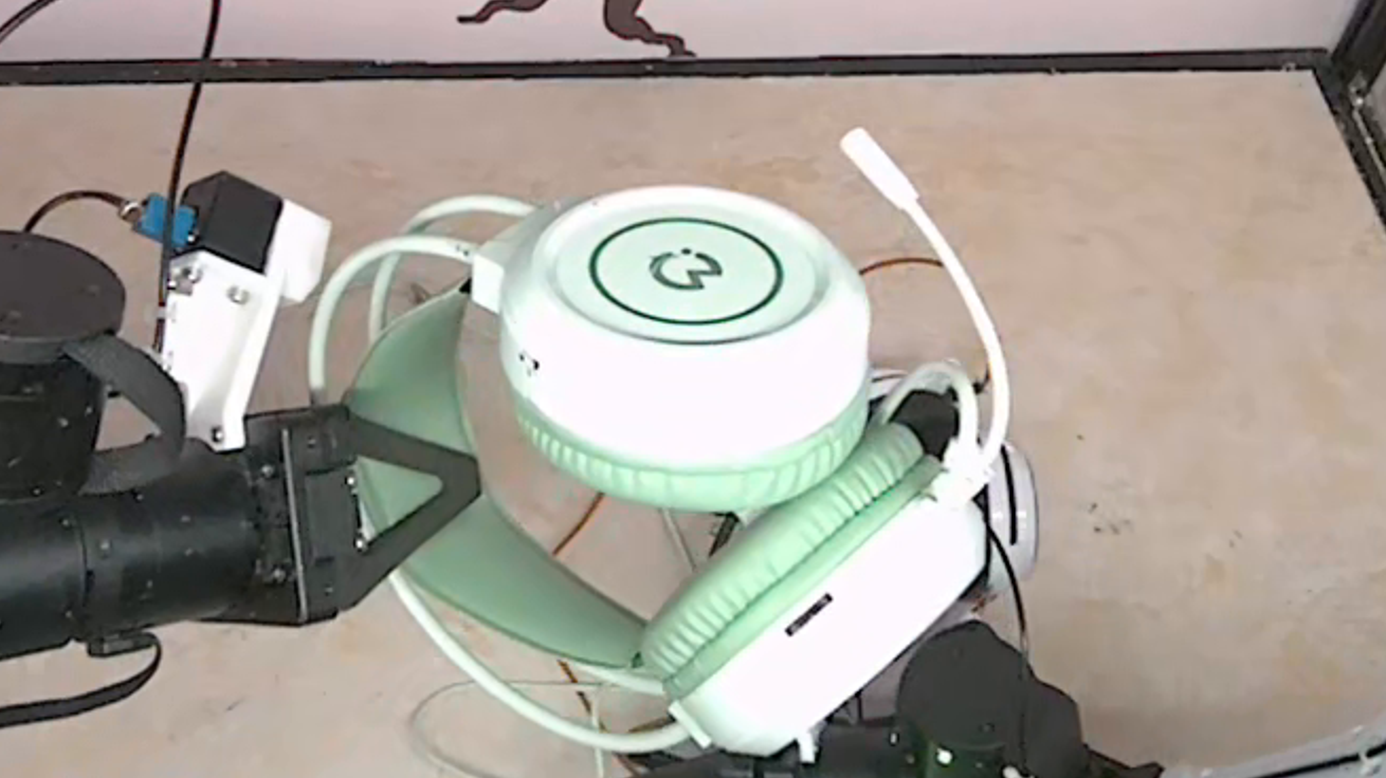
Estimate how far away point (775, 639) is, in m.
0.39
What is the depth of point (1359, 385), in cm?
105.1
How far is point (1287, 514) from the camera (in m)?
0.99
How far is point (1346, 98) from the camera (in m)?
1.26
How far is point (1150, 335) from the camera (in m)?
1.07
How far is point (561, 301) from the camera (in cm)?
39.2
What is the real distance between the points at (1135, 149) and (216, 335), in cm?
88.3
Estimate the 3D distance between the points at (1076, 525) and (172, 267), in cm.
68.6
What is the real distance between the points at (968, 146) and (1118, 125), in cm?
12.1
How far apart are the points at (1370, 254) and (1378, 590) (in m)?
0.28
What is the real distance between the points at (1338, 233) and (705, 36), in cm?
49.5
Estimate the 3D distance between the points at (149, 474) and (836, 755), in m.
0.41
